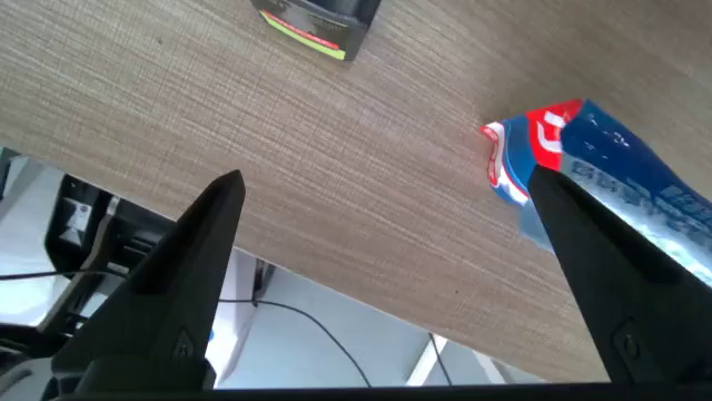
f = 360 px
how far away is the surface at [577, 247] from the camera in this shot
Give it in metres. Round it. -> approx. 0.10 metres
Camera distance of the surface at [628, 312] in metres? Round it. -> approx. 0.08 metres
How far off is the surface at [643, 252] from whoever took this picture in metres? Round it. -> approx. 0.08 metres
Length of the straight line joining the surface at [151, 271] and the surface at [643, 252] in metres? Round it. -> approx. 0.11 metres
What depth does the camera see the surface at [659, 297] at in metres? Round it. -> approx. 0.07 metres
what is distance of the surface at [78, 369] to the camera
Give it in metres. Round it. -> approx. 0.06 metres
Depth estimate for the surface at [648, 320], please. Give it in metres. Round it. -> approx. 0.07 metres
